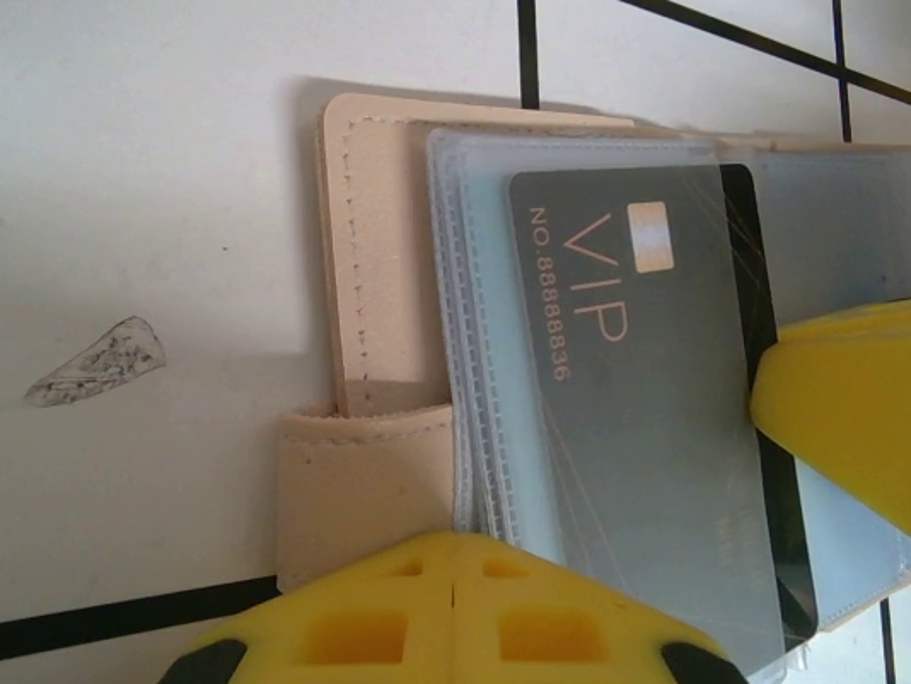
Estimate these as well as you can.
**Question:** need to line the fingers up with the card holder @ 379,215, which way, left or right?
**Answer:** Left.

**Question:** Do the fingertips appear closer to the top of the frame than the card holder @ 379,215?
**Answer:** No.

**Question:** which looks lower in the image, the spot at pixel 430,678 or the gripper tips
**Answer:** The spot at pixel 430,678.

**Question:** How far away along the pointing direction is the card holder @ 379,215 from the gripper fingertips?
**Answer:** 1.0 inches.

